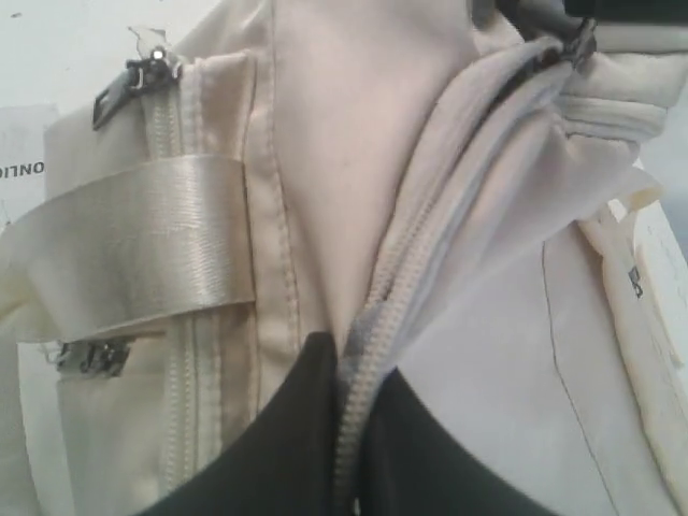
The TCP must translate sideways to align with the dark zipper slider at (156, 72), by 4.9 cm to the left.
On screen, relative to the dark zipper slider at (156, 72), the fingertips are lower.
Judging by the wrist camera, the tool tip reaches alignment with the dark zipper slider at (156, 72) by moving up.
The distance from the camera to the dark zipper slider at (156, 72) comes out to 14.2 cm.
